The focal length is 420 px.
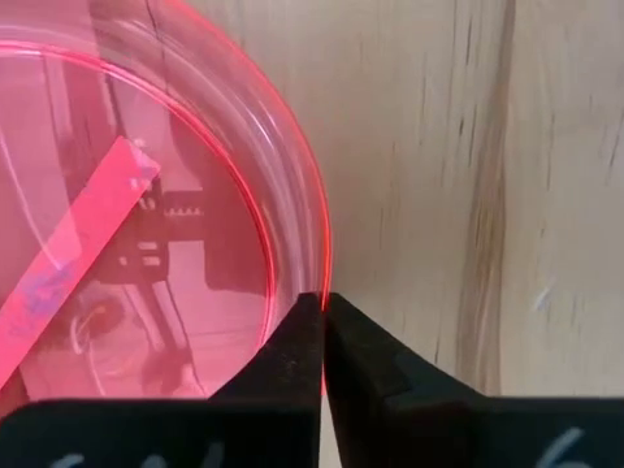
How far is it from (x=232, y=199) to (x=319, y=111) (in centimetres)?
3.0

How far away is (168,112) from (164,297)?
0.048 m

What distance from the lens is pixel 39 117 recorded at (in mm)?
95

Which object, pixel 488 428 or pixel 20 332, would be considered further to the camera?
pixel 20 332

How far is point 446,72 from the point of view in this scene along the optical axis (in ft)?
0.303

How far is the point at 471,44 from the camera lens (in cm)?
9.1

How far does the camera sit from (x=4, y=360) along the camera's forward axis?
0.375 feet

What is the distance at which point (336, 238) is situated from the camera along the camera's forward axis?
10.4cm

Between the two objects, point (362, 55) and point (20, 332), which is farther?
point (20, 332)

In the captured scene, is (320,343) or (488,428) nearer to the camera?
(488,428)

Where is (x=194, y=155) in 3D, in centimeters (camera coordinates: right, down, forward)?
(-2.8, -1.9, 9.9)

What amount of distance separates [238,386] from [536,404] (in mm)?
38

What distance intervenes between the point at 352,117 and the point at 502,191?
3.9 cm

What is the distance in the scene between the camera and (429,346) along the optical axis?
0.115 metres

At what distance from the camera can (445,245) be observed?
10.5cm

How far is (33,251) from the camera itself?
0.105 meters

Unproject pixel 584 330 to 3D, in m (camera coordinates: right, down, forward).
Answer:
(0.071, 0.025, 0.114)
